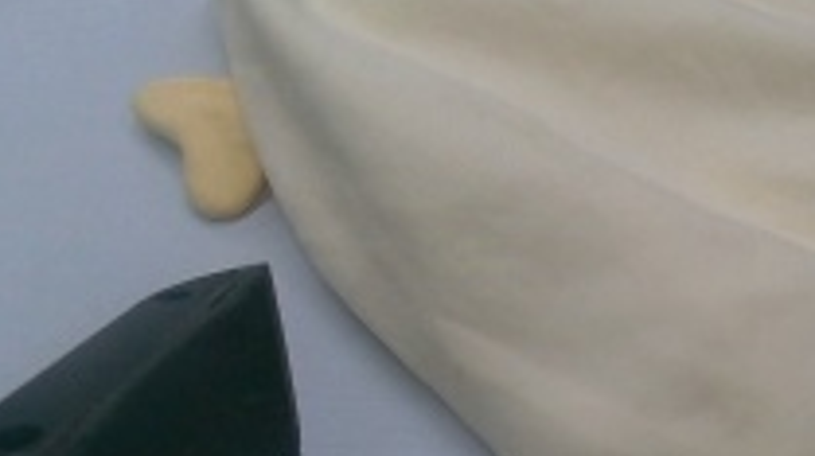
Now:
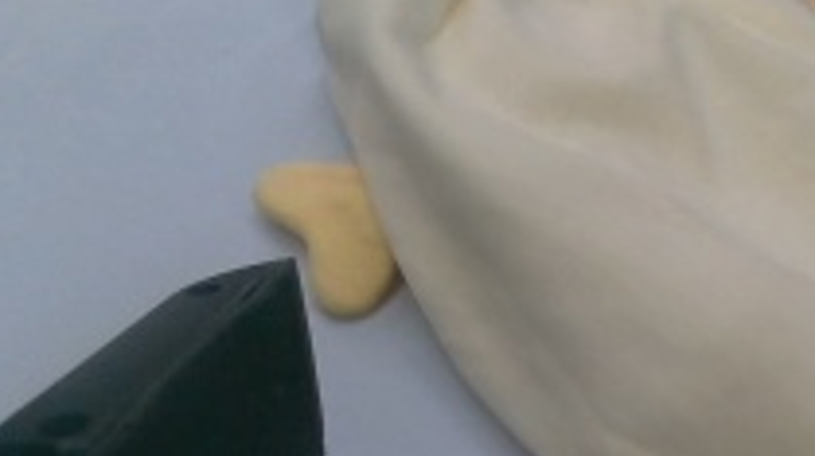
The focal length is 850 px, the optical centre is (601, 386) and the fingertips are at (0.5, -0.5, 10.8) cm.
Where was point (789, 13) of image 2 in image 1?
out of view
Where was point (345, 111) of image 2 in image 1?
[218, 24]
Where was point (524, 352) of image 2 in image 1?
[371, 245]
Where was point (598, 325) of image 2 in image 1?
[444, 216]
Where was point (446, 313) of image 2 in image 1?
[303, 211]
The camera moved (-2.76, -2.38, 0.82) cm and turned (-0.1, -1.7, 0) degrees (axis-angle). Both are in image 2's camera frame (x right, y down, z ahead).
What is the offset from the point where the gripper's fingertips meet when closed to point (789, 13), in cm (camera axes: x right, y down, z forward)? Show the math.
Match in image 1: out of view, so can't triangulate
Depth ≈ 24.4 cm
Right of the camera = (x - centre x) * depth / focal length = (789 - 601) * 24.4 / 850 = 5.4 cm
Down from the camera = (y - centre y) * depth / focal length = (13 - 386) * 24.4 / 850 = -10.7 cm
From the fingertips = (right, down, depth) - fingertips = (5.4, -10.7, 24.4) - (0.5, -0.5, 10.8) = (4.9, -10.2, 13.6) cm
Would the fingertips close on that exact spot? no
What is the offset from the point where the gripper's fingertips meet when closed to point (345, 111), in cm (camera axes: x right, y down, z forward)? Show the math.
Match in image 1: (218, 24)
Lens distortion: small
With the camera's turn undone = (218, 24) rotated by (0.1, 1.7, 0) degrees = (248, 27)
Parallax in x = 248 - 345 = -97 px
Pixels from centre = 248 - 601 = -353 px
Depth = (focal length * move right - pixels from centre * move ahead) / parallax = (850 * (-2.76) - (-353) * 0.82) / (-97) = (-2346 - (-289.46)) / (-97) = -2056.54 / (-97) = 21.2 cm
Right of the camera = (x - centre x) * depth / focal length = (345 - 601) * 21.2 / 850 = -6.4 cm
Down from the camera = (y - centre y) * depth / focal length = (111 - 386) * 21.2 / 850 = -6.9 cm
From the fingertips = (right, down, depth) - fingertips = (-6.4, -6.9, 21.2) - (0.5, -0.5, 10.8) = (-6.9, -6.4, 10.4) cm
Would the fingertips close on that exact spot? no
